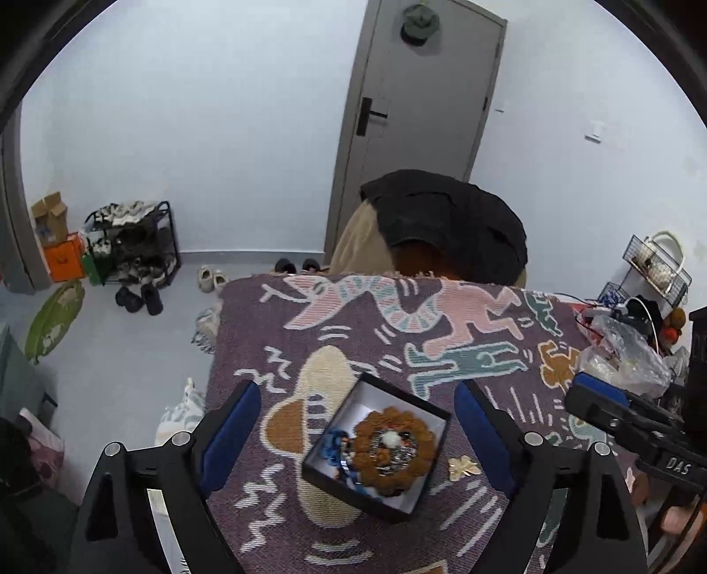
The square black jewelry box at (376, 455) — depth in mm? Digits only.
231
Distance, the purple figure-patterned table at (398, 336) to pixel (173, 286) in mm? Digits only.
1609
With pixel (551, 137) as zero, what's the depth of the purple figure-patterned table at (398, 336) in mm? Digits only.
-466
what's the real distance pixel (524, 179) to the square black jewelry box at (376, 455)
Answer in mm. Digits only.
1489
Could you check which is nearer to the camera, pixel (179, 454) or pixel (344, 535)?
pixel (179, 454)
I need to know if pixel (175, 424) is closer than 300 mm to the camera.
nope
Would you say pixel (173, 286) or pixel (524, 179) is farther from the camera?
pixel (173, 286)
